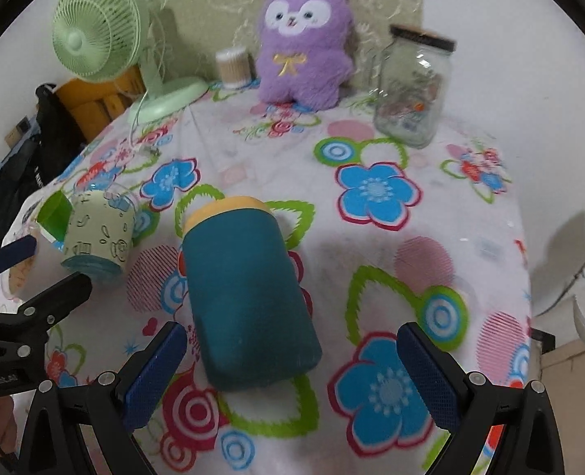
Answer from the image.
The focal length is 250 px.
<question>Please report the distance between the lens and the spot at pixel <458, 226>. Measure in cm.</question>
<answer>Around 19.6 cm.</answer>
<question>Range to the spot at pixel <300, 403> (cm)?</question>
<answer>13.0 cm from the camera.</answer>
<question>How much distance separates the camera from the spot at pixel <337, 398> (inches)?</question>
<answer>It's roughly 5.1 in from the lens.</answer>
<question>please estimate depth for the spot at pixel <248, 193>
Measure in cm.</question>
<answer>I'd say 23.1 cm.</answer>
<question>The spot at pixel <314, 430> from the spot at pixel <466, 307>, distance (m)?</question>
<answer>Close to 0.141 m.</answer>
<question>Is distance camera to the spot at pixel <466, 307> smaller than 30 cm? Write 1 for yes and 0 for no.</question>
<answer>1</answer>
